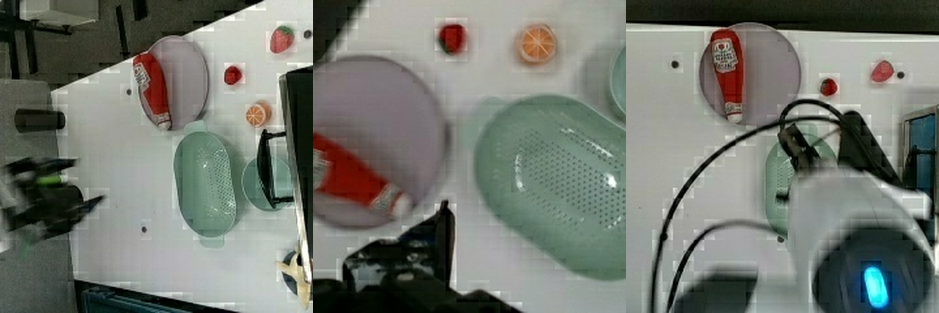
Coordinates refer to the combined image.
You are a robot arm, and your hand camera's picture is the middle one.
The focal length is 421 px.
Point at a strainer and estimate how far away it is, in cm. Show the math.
Pixel: (574, 184)
Endpoints: (538, 247), (614, 123)
Span in the image = √((614 − 538)² + (247 − 123)²) = 145 px
True span ≈ 18.4 cm
Depth = focal length × true span / span in the image = 421 × 18.4 / 145 = 53.4 cm
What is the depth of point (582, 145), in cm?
53.6
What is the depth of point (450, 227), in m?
0.146
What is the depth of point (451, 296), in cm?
9.2
